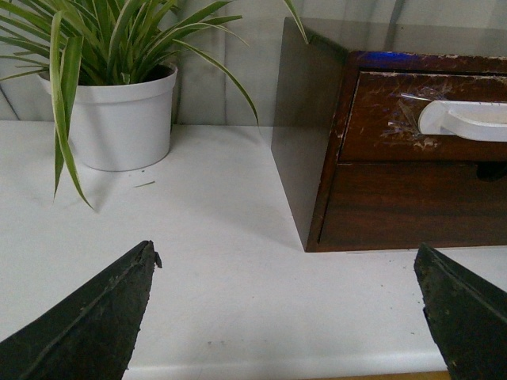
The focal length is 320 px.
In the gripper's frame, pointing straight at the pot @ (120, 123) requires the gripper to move down.
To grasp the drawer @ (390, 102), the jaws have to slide right.
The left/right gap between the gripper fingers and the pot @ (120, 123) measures 0.181 meters left.
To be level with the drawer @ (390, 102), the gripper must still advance 0.177 meters.
